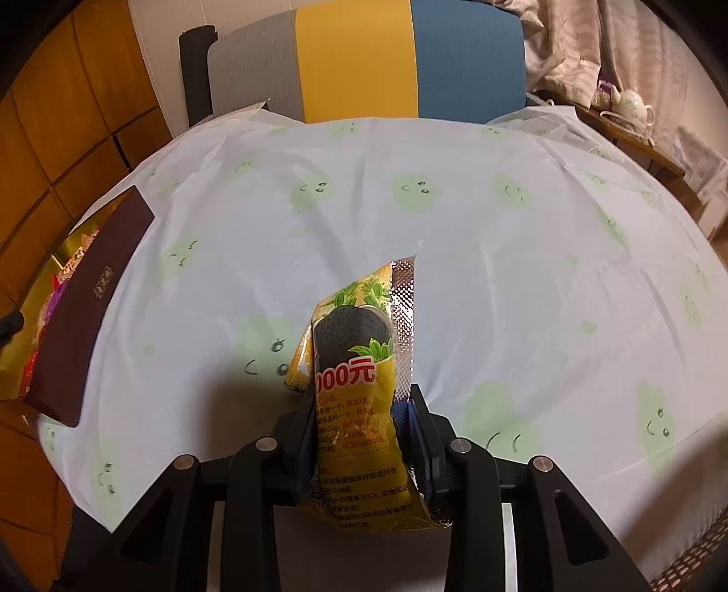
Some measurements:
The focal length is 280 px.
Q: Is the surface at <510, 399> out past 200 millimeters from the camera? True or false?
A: false
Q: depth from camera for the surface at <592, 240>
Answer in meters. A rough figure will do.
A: 0.18 meters
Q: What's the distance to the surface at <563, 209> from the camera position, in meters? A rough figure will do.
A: 0.21 meters
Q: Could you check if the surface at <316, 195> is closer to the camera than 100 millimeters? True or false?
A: false
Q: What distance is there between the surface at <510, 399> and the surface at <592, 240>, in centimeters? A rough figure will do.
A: 18 centimeters
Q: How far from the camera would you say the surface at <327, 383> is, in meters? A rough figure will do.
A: 0.10 meters
